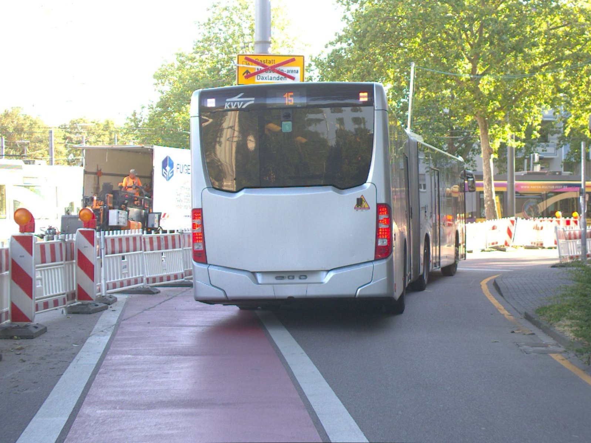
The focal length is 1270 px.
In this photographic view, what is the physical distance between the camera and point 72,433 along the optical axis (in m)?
8.62

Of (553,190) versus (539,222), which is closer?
(539,222)

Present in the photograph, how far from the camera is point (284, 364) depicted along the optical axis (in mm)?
12348

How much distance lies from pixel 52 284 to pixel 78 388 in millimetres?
6198

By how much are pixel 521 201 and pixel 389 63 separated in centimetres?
1334

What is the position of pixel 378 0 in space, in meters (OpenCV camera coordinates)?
(3.18, -8.47, 48.77)

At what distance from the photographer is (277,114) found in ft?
49.5

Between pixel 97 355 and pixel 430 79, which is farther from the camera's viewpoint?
pixel 430 79

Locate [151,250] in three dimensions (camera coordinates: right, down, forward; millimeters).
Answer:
(-2495, 507, 21896)

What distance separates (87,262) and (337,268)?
14.7 ft

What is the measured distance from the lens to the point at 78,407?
9700 millimetres

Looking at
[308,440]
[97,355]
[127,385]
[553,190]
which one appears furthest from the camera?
[553,190]

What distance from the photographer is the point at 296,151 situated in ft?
49.5

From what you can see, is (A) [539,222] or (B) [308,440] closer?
(B) [308,440]

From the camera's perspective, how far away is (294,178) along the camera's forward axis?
15060 mm

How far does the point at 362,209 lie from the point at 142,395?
5369mm

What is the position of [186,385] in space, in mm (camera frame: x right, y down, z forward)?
(-930, 1395, 10832)

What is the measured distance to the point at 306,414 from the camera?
9.40 m

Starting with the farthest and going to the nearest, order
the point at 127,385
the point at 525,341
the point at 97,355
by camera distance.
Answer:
the point at 525,341 > the point at 97,355 > the point at 127,385

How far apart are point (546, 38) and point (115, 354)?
36.1 metres

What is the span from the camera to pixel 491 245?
150 feet

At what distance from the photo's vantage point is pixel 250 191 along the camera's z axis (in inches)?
595

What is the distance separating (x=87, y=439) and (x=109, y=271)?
989 cm
